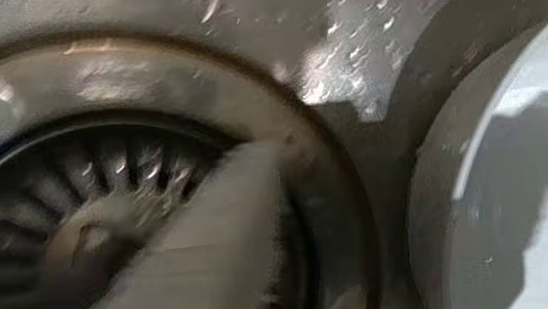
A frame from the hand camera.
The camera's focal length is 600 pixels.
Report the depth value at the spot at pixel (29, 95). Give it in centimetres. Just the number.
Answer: 14
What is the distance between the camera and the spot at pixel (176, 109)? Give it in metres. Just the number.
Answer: 0.15
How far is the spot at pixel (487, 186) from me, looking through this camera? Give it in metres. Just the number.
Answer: 0.15
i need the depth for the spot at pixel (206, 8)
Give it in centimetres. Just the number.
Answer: 14
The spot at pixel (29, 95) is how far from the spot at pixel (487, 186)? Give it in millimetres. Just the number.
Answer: 109
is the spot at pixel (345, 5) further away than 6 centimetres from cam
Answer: yes
